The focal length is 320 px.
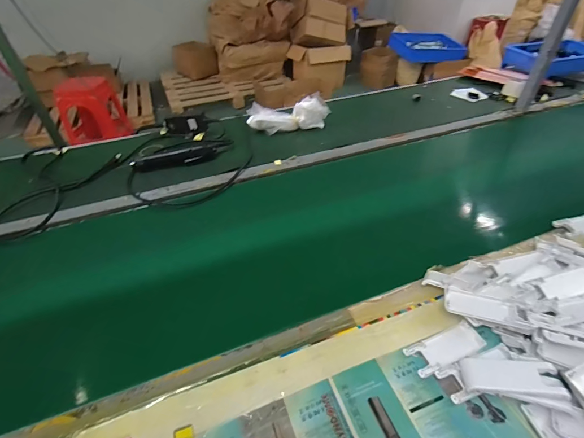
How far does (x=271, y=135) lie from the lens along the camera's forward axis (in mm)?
921

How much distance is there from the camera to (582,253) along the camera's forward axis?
496mm

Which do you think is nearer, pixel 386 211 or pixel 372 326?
pixel 372 326

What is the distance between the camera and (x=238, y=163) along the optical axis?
2.933 ft

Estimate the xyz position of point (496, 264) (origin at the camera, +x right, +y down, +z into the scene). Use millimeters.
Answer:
(318, 71, 496)

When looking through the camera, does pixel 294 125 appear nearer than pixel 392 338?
No

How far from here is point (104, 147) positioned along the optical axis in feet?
2.980

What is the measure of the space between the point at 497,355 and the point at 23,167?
1.123 metres

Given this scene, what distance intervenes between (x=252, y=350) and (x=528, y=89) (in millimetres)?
1068

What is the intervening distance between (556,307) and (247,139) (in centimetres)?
77.7

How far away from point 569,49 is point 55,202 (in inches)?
71.03

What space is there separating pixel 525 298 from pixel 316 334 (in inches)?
11.33

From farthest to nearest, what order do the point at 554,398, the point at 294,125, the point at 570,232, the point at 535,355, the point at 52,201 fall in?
the point at 294,125 → the point at 52,201 → the point at 570,232 → the point at 535,355 → the point at 554,398

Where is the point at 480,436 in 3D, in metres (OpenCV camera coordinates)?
(0.210, 0.241, 0.355)

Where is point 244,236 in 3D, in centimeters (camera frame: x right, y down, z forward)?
(-9.7, 3.5, 65.0)

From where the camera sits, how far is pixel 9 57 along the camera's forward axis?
1.159m

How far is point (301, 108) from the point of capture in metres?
0.896

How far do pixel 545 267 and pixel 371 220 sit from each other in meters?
0.336

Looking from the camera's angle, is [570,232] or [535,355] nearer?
[535,355]

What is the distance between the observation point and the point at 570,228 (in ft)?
1.890

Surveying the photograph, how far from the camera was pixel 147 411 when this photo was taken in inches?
14.84

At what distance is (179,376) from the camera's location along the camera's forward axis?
1.352 feet

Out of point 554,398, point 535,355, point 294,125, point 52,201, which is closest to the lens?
point 554,398
